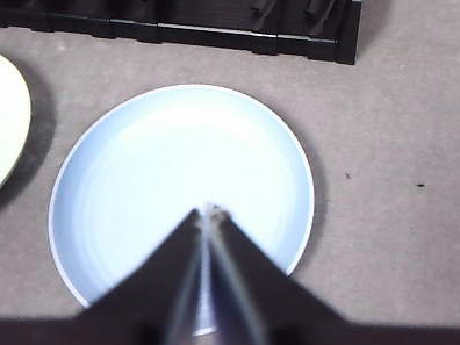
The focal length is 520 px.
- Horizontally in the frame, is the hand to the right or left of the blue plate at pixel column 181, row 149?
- right
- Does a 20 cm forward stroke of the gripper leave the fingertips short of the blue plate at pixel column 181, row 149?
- yep
